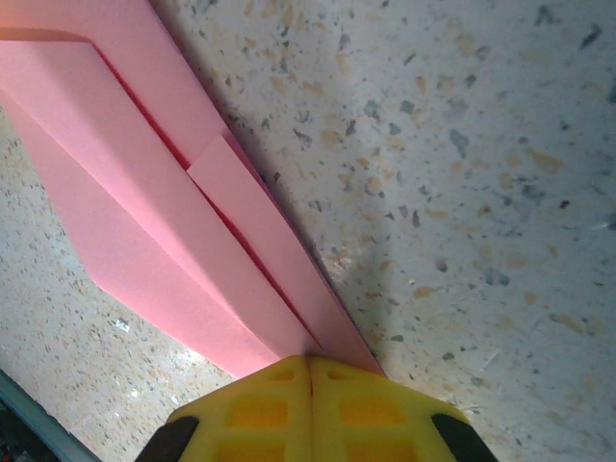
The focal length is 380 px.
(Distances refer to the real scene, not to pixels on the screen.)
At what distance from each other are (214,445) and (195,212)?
4.8 cm

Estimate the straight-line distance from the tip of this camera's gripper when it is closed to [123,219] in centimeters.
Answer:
6.9

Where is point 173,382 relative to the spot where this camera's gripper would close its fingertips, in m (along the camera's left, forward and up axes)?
(0.051, 0.043, -0.019)

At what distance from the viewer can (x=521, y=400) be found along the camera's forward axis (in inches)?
2.59

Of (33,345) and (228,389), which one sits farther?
(33,345)

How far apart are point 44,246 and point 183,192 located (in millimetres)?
112

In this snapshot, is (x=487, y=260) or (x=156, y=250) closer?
(x=487, y=260)

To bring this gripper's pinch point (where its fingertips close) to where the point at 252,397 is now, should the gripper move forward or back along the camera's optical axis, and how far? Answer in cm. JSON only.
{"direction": "back", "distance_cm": 2.1}

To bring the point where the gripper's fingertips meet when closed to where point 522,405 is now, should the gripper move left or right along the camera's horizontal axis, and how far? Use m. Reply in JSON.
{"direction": "right", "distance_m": 0.036}

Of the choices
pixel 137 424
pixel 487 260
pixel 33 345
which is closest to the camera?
pixel 487 260

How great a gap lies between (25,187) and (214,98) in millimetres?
115

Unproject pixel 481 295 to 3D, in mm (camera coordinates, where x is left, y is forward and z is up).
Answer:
(-29, 63, -10)

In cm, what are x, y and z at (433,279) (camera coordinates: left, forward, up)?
(-2.2, 6.7, -0.8)

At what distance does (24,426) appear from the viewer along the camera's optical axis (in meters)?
0.303

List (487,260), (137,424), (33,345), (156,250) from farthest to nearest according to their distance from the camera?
(33,345)
(137,424)
(156,250)
(487,260)

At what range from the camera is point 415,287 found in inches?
2.74

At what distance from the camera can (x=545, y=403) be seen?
0.064 metres

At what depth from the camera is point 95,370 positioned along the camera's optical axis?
0.175 m

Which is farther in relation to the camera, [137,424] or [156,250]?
[137,424]

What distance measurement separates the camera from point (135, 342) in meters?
0.142

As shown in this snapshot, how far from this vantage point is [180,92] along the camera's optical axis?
0.261ft

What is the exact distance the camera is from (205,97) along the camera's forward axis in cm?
7.9

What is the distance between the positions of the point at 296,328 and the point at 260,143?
0.137 ft

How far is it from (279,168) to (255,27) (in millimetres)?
26

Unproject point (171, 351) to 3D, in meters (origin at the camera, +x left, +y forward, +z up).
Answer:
(0.047, 0.128, -0.040)

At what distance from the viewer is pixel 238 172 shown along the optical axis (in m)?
0.078
